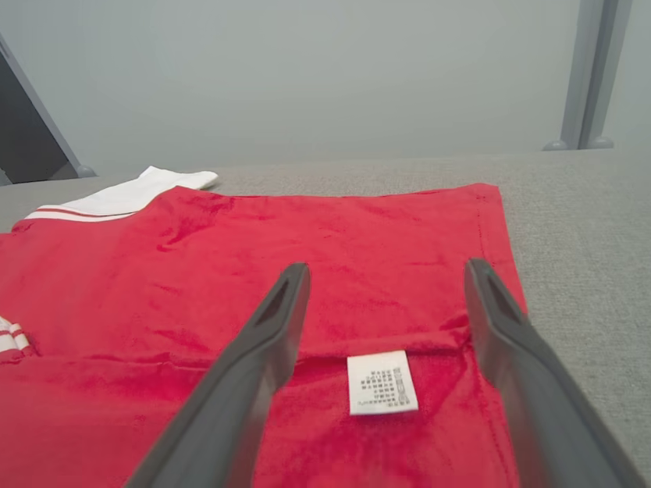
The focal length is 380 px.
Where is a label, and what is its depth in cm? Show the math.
Position in the image: (382, 383)
Endpoints: (348, 387), (411, 380)
Apparent size = √((411 - 348)² + (387 - 380)²) = 63 px
True size ≈ 2.7 cm
Depth = focal length · true size / apparent size = 380 · 2.7 / 63 = 16.3 cm
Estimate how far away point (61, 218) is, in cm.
33.2
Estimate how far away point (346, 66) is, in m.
0.614
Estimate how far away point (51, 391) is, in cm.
19.1
